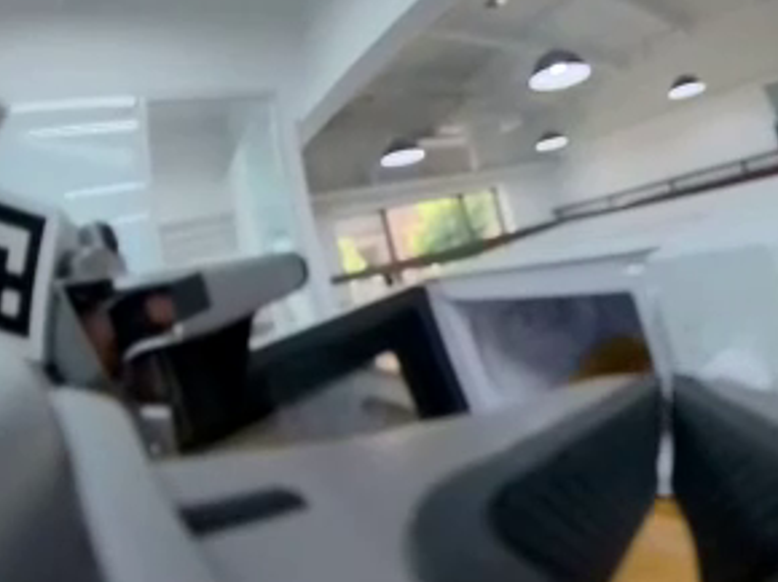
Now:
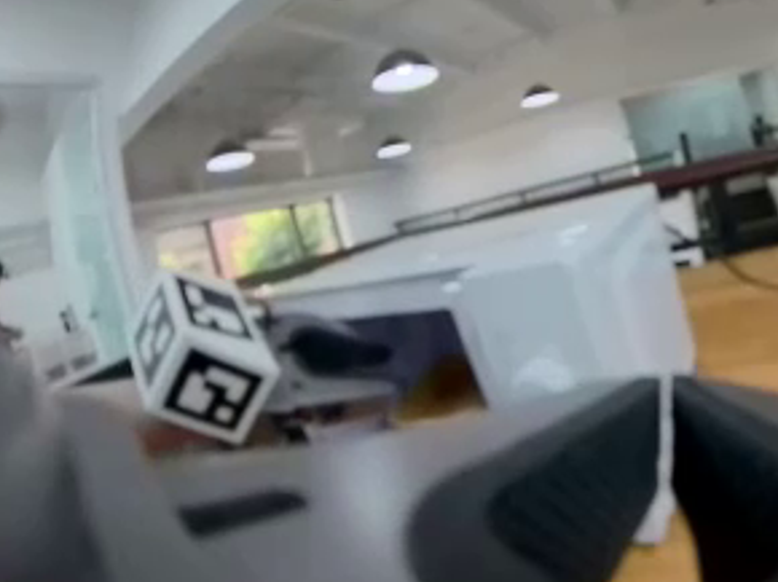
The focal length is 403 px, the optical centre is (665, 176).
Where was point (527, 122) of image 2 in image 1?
[675, 112]
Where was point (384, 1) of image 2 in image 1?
[534, 6]
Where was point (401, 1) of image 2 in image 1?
[549, 5]
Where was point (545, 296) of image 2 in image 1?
[742, 280]
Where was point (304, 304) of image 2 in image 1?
[470, 284]
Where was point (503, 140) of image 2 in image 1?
[652, 131]
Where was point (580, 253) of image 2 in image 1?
out of view
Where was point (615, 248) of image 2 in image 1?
out of view
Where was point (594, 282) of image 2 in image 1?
out of view
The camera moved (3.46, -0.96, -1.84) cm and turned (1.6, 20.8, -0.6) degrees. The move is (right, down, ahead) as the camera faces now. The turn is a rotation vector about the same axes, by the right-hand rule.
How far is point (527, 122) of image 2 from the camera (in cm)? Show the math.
Match in image 1: (675, 112)
Lens distortion: small
Without the rotation = (675, 112) rotated by (-1.6, -20.8, 0.6) degrees = (524, 119)
Parallax in x = 524 - 527 = -3 px, too small to triangulate
Depth by eye: about 564.8 cm
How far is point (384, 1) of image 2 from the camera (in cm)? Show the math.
Match in image 1: (534, 6)
Lens distortion: too large to triangulate
Depth by eye: about 382.0 cm
